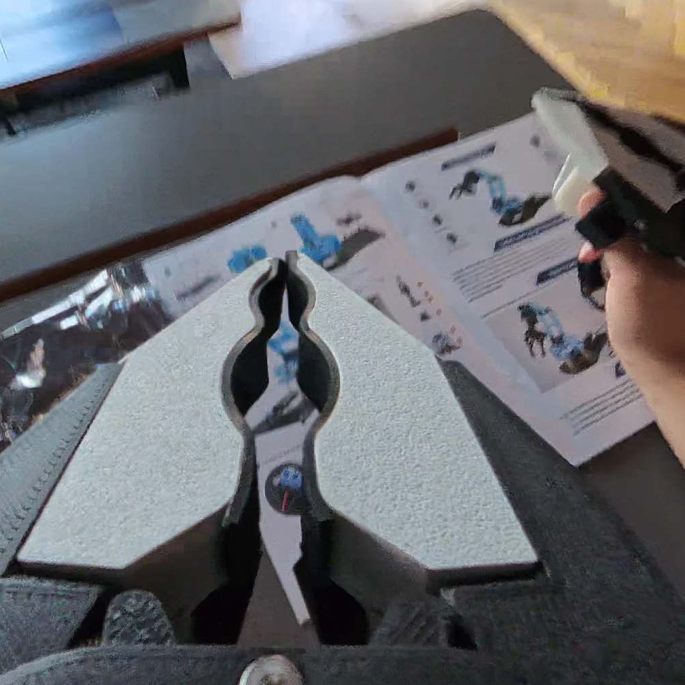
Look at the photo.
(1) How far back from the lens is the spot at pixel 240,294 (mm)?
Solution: about 113 mm
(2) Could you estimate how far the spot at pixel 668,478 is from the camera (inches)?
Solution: about 15.6 in
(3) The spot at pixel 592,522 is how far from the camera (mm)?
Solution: about 74 mm
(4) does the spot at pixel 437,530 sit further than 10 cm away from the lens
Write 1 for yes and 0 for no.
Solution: 0
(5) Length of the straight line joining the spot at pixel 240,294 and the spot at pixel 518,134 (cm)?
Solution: about 50.2 cm
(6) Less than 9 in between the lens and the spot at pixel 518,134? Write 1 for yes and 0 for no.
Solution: 0
